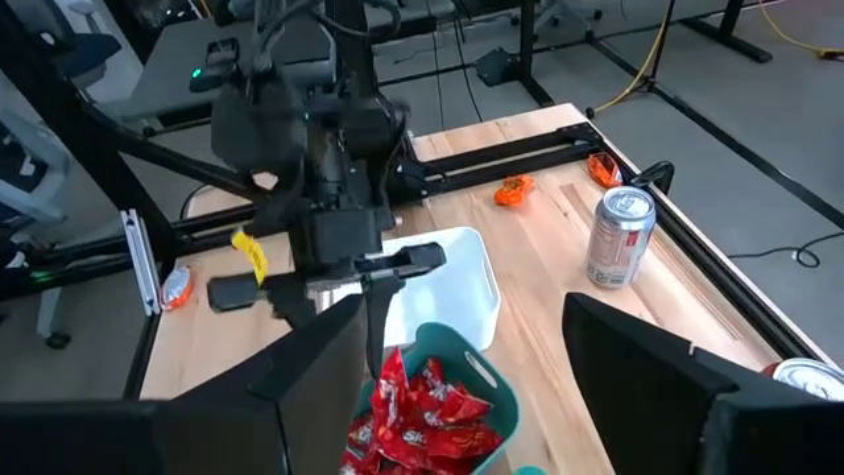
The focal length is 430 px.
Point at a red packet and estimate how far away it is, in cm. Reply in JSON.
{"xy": [467, 441], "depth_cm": 39.7}
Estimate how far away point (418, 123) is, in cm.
251.8
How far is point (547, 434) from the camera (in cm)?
43.6
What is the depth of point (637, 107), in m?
2.375
